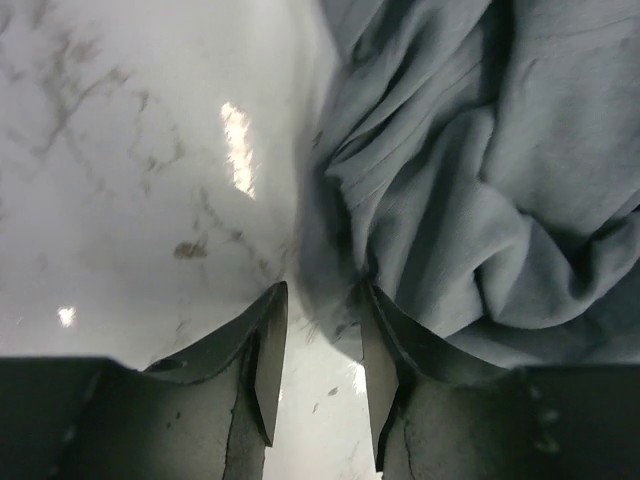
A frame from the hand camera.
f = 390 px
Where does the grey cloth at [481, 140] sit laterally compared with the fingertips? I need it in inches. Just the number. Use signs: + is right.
2.2
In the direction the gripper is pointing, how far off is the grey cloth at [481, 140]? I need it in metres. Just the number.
0.030
